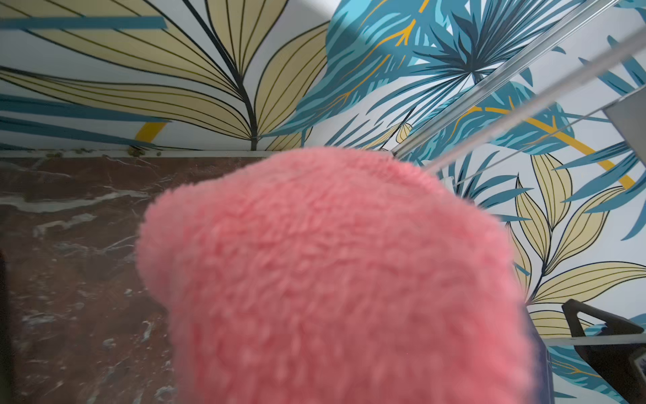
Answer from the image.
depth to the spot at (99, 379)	7 in.
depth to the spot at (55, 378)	7 in.
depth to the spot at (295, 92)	13 in.
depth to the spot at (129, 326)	8 in.
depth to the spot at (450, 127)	26 in.
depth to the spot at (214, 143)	13 in.
